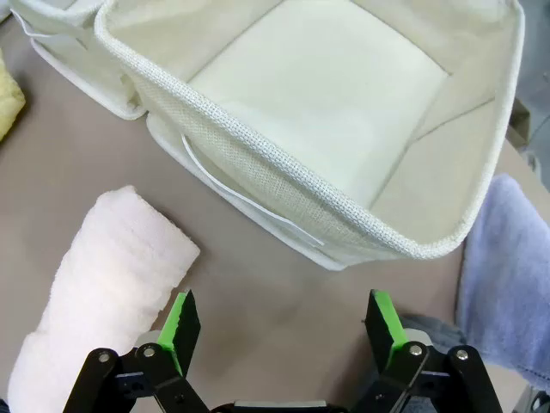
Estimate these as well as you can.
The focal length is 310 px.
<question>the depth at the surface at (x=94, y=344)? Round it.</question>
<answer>16 cm.</answer>
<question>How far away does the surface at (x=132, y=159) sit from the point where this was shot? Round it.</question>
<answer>25 cm.</answer>
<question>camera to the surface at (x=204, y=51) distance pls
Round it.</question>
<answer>24 cm.</answer>
